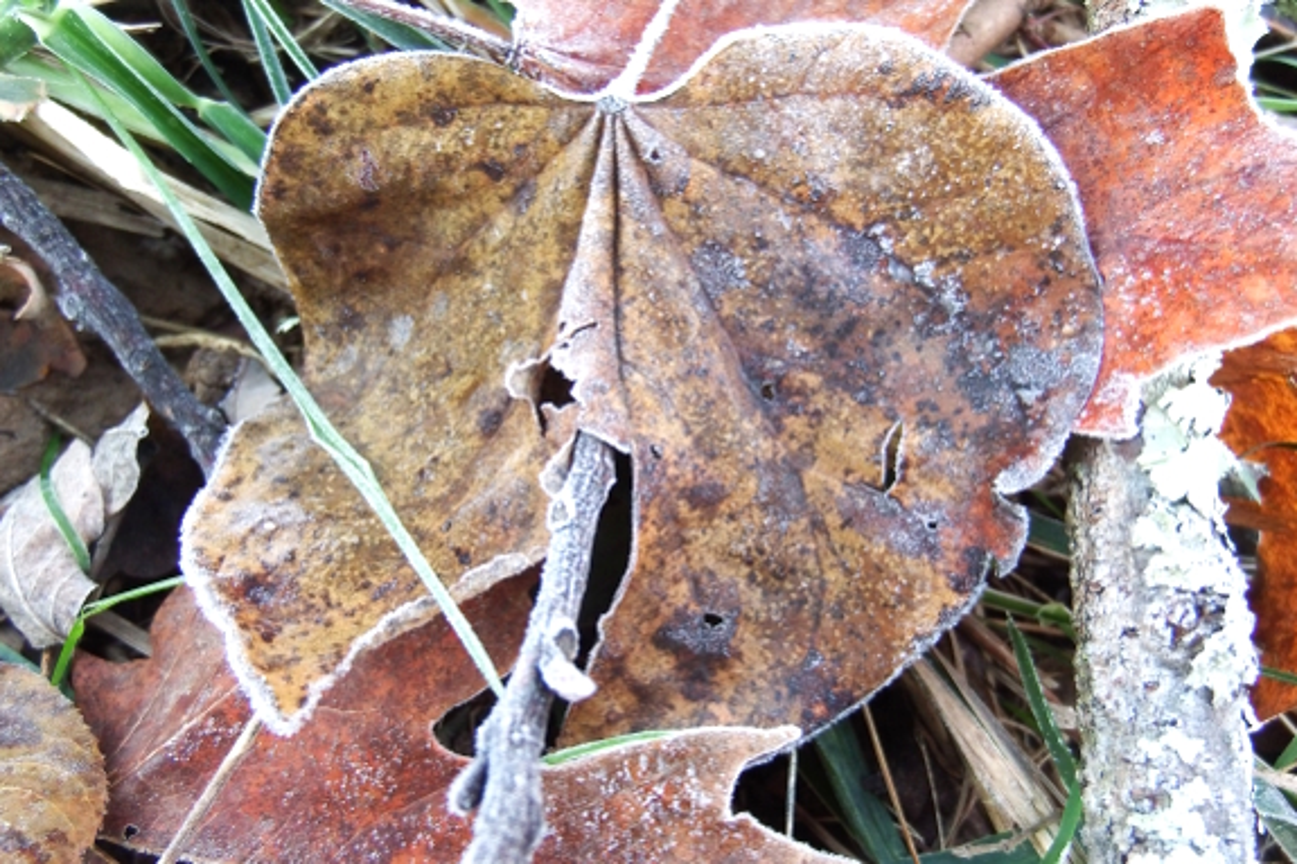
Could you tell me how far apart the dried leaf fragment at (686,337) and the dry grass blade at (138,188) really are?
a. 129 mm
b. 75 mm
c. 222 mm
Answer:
b
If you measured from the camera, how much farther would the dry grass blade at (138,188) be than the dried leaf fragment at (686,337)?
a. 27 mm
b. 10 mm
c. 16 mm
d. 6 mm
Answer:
a
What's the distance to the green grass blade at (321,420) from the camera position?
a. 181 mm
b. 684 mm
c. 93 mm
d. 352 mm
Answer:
a
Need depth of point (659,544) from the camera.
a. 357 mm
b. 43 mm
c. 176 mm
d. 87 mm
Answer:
c
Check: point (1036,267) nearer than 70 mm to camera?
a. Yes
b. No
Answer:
b
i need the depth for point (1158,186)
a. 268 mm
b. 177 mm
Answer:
b
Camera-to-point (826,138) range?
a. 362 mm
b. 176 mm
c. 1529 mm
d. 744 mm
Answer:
b
